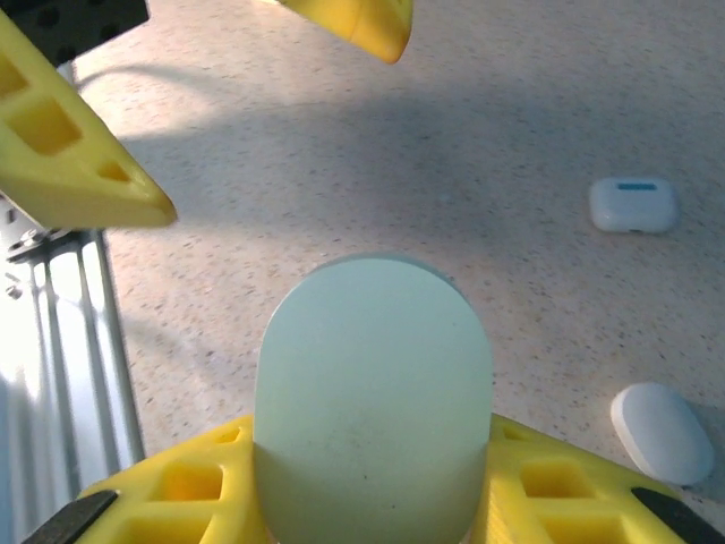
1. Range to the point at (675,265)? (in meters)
Approx. 0.323 m
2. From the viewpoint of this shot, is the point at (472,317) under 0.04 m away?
Nope
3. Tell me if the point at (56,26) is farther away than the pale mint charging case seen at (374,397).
Yep
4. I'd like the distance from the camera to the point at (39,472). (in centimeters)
Approx. 31.4 cm
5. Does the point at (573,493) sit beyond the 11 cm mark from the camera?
Nope
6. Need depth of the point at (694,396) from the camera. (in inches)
Approx. 11.3 in
